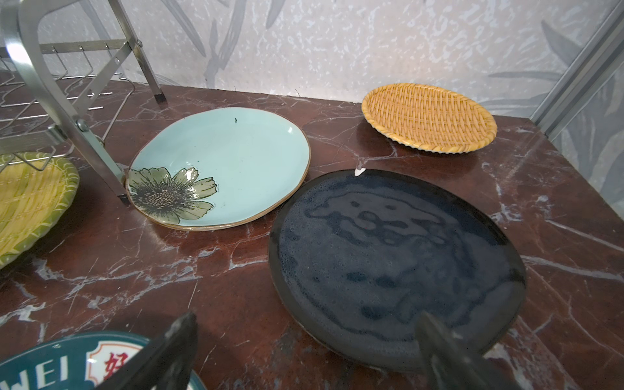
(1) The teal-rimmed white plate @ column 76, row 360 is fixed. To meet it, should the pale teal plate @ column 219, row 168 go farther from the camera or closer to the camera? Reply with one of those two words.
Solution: closer
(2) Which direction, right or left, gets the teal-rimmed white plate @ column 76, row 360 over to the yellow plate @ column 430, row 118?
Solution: right
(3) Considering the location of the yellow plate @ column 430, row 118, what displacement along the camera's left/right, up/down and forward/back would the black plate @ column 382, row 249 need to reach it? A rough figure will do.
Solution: 12 centimeters to the right / 15 centimeters up / 14 centimeters forward
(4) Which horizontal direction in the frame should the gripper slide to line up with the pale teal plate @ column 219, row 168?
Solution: left
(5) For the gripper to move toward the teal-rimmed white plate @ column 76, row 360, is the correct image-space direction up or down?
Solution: down
